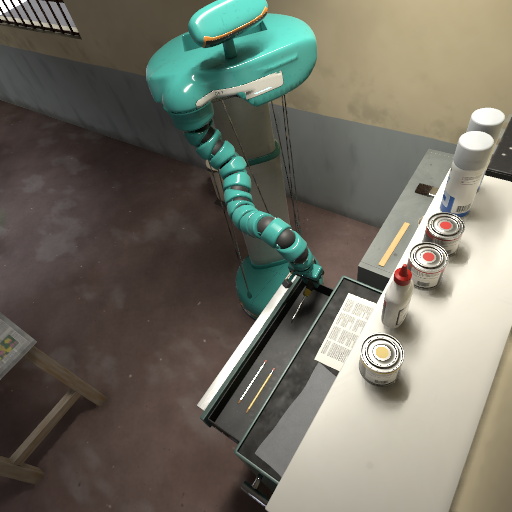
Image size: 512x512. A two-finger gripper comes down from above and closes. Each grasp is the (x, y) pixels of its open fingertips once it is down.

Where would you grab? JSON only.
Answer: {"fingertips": [[355, 352], [407, 366]]}

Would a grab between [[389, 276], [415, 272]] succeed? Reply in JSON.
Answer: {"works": true}

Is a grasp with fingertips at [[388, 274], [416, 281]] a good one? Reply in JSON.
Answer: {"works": true}

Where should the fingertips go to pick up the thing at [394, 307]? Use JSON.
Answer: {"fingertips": [[386, 274], [417, 282]]}

